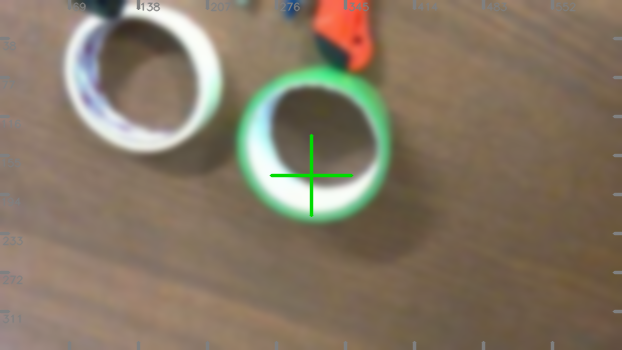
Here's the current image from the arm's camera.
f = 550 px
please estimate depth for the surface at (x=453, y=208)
37.5 centimetres

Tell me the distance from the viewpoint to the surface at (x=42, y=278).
44.2 centimetres

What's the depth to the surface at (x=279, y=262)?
40.8 centimetres

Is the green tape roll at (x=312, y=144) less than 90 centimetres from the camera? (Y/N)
Y

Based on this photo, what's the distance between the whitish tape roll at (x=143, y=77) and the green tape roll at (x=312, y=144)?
12.0 centimetres

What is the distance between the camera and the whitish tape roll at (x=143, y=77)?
38.3 centimetres

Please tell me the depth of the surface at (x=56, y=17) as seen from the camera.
38.1 centimetres

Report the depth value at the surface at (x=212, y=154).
39.2 centimetres

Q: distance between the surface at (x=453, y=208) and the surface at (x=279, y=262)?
13.3 centimetres

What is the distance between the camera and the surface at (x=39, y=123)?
40.5 centimetres

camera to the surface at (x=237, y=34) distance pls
36.4 centimetres

